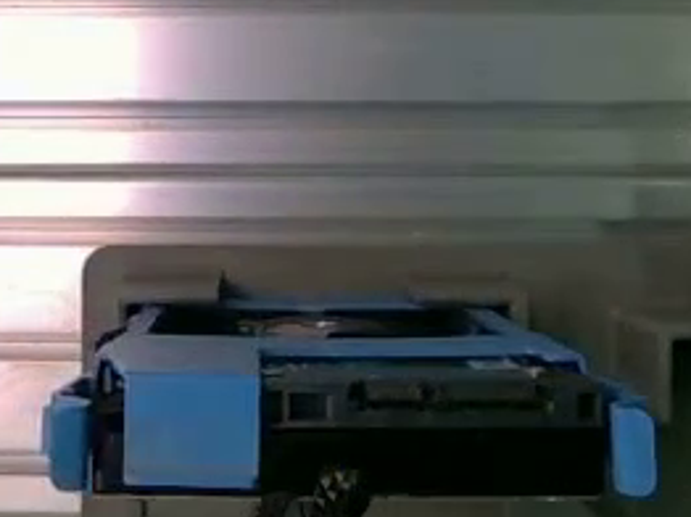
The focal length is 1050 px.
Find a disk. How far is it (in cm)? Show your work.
Location: (346, 423)
Endpoints: (56, 391), (634, 395)
Size in the image = √((634 − 56)² + (395 − 391)²) = 578 px
Actual size ≈ 11.4 cm
Depth = focal length × actual size ÷ size in the image = 1050 × 11.4 ÷ 578 = 20.7 cm
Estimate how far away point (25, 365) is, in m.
0.358
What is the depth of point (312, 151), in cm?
36.0
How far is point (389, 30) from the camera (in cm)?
36.0
